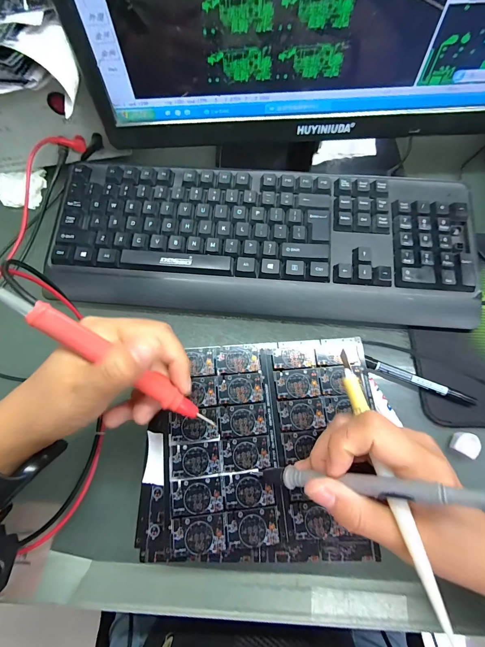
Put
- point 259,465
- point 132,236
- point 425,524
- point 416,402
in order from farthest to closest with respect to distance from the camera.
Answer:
1. point 132,236
2. point 416,402
3. point 259,465
4. point 425,524

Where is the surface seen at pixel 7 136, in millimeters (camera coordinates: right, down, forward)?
(-265, -211, 341)

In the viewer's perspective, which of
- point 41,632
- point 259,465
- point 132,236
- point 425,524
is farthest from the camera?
point 41,632

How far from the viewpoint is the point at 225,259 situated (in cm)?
30.5

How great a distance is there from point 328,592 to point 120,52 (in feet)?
1.556

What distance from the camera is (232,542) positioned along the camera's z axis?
0.209m

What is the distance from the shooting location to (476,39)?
250 millimetres

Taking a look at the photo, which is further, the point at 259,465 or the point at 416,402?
the point at 416,402

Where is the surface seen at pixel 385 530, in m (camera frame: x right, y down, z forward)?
(0.079, 0.114, 0.166)

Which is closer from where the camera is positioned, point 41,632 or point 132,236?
point 132,236

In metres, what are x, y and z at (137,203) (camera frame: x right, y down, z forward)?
(-0.113, -0.128, 0.323)

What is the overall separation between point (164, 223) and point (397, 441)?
11.10 inches

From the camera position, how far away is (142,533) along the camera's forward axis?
0.713 feet

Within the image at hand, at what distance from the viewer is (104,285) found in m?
0.312

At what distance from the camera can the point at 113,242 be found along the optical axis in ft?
1.028

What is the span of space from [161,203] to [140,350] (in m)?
0.219

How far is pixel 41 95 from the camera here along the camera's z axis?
0.311 metres

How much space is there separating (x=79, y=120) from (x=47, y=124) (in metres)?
0.035

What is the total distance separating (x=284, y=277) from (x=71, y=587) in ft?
1.038

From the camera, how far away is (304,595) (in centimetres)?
23.8

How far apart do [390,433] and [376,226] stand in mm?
223

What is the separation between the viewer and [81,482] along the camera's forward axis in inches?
10.10

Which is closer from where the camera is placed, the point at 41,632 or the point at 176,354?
the point at 176,354
